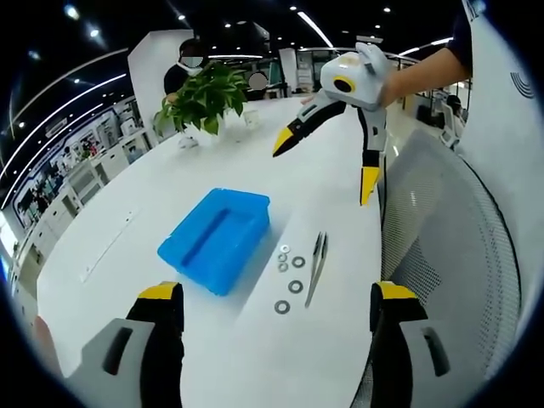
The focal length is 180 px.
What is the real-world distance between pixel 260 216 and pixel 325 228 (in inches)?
4.28

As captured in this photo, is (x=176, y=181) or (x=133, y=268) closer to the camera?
(x=133, y=268)

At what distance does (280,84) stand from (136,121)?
3025 mm

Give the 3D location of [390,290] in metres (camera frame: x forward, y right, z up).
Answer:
(0.080, 0.068, -0.050)

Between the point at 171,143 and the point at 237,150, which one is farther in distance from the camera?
the point at 171,143

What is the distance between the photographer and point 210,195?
0.317 meters

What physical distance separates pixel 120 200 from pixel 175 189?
0.970 feet

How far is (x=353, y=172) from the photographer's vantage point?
1.314 feet

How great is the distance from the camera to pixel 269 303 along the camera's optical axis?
0.674ft

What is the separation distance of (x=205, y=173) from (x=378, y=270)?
0.490 metres

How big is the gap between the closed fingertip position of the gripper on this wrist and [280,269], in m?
0.131

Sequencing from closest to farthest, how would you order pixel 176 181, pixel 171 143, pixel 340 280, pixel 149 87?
pixel 340 280 → pixel 176 181 → pixel 171 143 → pixel 149 87

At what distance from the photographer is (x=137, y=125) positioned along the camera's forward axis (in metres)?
2.500

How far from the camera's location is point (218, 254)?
0.272m

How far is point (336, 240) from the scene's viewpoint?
266 millimetres

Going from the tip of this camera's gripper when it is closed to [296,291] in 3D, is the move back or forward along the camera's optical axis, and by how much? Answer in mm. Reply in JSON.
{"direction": "forward", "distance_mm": 98}

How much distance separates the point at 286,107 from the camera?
3.677ft

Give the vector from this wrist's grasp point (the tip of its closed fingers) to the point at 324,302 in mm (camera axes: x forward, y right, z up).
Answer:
(80, 59, -63)

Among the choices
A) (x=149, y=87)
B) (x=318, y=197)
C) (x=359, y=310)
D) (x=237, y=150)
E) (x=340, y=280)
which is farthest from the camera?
(x=149, y=87)

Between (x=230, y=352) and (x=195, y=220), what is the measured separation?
220 millimetres

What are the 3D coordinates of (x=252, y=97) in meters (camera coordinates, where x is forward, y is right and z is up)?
(1.650, -0.232, 1.147)

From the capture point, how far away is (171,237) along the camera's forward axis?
24.6 centimetres

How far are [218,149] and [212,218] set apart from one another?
1.327 feet

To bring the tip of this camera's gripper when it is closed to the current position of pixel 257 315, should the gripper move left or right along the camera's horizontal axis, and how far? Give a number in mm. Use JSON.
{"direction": "left", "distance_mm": 26}

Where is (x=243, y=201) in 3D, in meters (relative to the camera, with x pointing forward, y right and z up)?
(0.315, -0.055, 0.006)

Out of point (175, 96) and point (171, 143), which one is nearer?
point (175, 96)

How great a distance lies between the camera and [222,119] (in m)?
0.592
